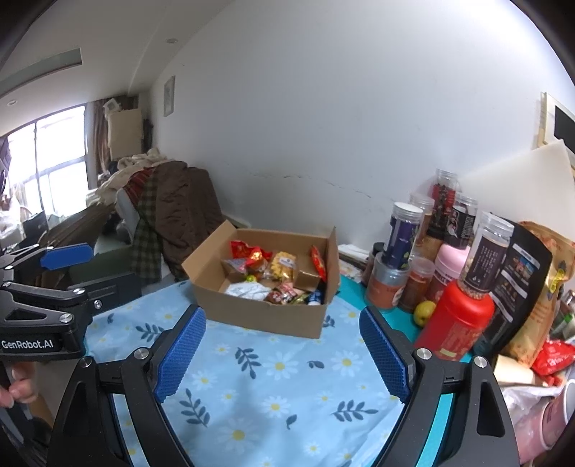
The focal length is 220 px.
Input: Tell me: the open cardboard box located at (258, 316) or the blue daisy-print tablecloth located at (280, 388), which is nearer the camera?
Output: the blue daisy-print tablecloth
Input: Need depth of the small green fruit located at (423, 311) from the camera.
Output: 368mm
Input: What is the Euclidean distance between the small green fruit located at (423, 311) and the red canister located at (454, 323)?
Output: 140mm
